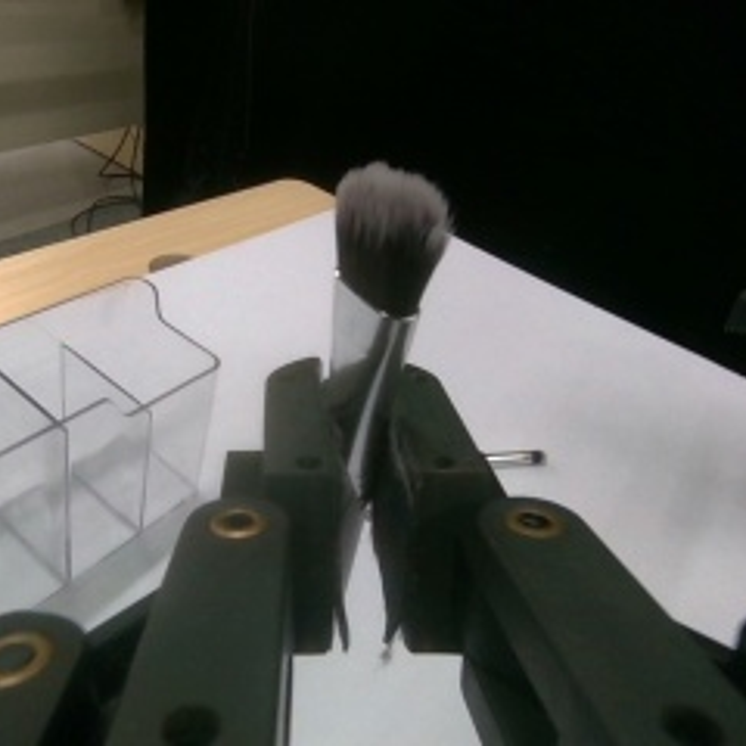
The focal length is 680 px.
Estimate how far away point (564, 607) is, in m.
0.06
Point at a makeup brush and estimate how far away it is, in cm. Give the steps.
Location: (396, 225)
Edges: (381, 446), (395, 170)
Size in pixels = sqrt((395 - 381)^2 + (446 - 170)^2) = 276 px
Real size ≈ 3.4 cm
Distance = focal length * real size / size in pixels = 680 * 3.4 / 276 = 8.4 cm
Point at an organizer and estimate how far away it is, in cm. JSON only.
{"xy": [38, 424], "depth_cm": 24.7}
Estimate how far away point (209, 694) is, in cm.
4.9
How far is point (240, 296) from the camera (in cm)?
50.5
